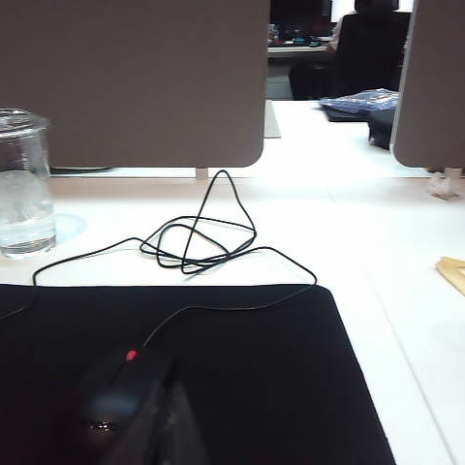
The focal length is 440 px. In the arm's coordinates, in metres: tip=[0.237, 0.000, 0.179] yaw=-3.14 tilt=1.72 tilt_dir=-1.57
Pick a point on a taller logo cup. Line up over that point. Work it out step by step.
Taller logo cup: pixel (9, 185)
Where the gripper would land: below the image
Error right in the image ~ -0.207 m
Error up in the image ~ 0.361 m
Image right, in the arm's axes = (cos(yaw), sin(yaw)) = (cos(-3.14), sin(-3.14)) = (-1.000, -0.002)
Image up, in the arm's axes = (-sin(yaw), cos(yaw)) = (0.002, -1.000)
Move = error right * image right + error up * image up = -0.207 * (-1.000, -0.002) + 0.361 * (0.002, -1.000) = (0.208, -0.361) m
Goal = tip + move = (0.237, 0.000) + (0.208, -0.361) = (0.445, -0.361) m
Distance to move = sqrt(0.208**2 + (-0.361)**2) = 0.417 m
Already lined up (within 0.02 m)? 0.417 >= 0.02, so no
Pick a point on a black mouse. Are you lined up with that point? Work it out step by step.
Black mouse: pixel (108, 412)
Where the gripper would land: below the image
Error right in the image ~ -0.056 m
Error up in the image ~ 0.126 m
Image right, in the arm's axes = (cos(yaw), sin(yaw)) = (cos(-3.14), sin(-3.14)) = (-1.000, -0.002)
Image up, in the arm's axes = (-sin(yaw), cos(yaw)) = (0.002, -1.000)
Move = error right * image right + error up * image up = -0.056 * (-1.000, -0.002) + 0.126 * (0.002, -1.000) = (0.056, -0.126) m
Goal = tip + move = (0.237, 0.000) + (0.056, -0.126) = (0.293, -0.126) m
Distance to move = sqrt(0.056**2 + (-0.126)**2) = 0.138 m
Lined up (within 0.02 m)? 0.138 >= 0.02, so no
